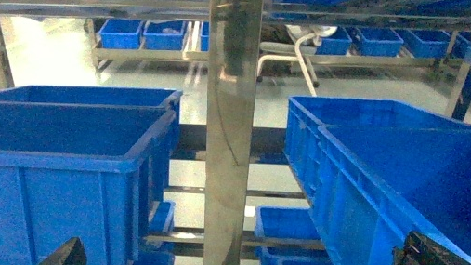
Q1. Which way is the blue tray at (13,180) from the fingertips, left or right, and how far? Tell me briefly.
A1. Around 0.241 m left.

Q2. How far does the TCP still need to travel forward to reach the level of the blue tray at (13,180)? Tell me briefly.
A2. 0.300 m more.

